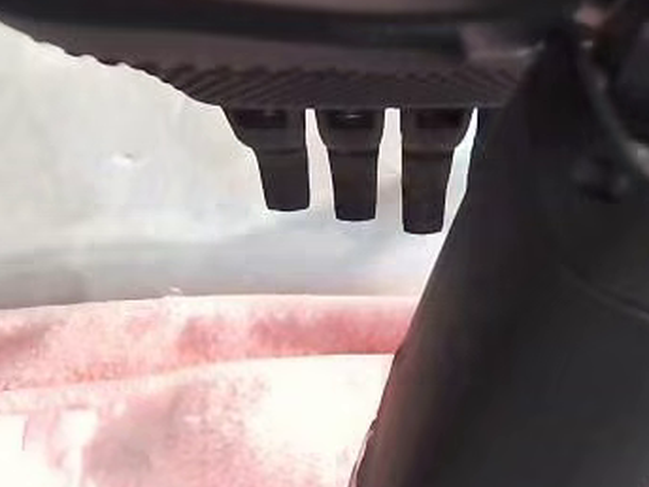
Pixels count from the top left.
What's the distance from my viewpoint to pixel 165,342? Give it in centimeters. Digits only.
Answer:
20.8
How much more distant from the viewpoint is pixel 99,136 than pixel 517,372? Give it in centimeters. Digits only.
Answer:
16.2
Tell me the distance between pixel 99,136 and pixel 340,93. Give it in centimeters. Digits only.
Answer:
16.2
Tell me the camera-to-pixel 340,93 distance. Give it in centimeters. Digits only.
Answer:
8.0
